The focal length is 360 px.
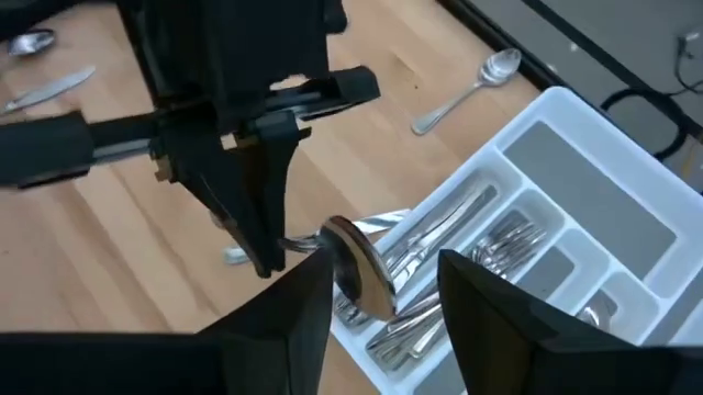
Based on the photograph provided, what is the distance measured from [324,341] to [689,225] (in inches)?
19.51

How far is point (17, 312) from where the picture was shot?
37.1cm

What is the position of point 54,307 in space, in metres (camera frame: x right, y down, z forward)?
(-0.318, 0.116, 0.373)

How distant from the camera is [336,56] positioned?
48.4cm

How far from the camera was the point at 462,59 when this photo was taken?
1.595ft

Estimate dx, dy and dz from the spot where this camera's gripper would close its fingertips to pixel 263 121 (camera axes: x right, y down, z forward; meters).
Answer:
(-0.056, -0.058, 0.069)

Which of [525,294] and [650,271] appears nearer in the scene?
[525,294]

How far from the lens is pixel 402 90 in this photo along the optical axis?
46.9 centimetres

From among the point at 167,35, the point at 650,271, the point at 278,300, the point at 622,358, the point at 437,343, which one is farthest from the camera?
the point at 650,271

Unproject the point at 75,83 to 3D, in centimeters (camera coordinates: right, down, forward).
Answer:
(-36.3, -15.1, 45.9)

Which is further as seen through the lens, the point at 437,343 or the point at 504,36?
the point at 504,36

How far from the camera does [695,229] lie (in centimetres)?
39.3

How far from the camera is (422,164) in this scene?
0.437 meters

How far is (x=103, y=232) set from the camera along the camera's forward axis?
1.311 ft

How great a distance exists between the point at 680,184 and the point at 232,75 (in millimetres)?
481

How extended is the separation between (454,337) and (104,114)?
51.3 cm

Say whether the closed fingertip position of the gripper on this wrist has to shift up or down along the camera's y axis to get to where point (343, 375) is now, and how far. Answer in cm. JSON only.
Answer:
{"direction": "down", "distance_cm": 16.2}

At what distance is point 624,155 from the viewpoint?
41.0 centimetres

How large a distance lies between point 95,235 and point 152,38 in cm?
34.2

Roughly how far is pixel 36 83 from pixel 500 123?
606 millimetres

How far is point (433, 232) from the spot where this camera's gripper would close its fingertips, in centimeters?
29.7

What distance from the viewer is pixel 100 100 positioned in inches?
17.83

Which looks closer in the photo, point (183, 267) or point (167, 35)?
point (167, 35)

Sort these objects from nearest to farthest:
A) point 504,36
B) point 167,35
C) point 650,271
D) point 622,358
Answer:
point 622,358, point 167,35, point 650,271, point 504,36

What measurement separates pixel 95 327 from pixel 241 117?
342 mm

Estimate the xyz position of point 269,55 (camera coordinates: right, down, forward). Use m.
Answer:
(-0.030, -0.052, 0.128)

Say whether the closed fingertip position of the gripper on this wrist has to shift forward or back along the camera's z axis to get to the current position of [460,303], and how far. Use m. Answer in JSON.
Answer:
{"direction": "back", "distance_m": 0.022}
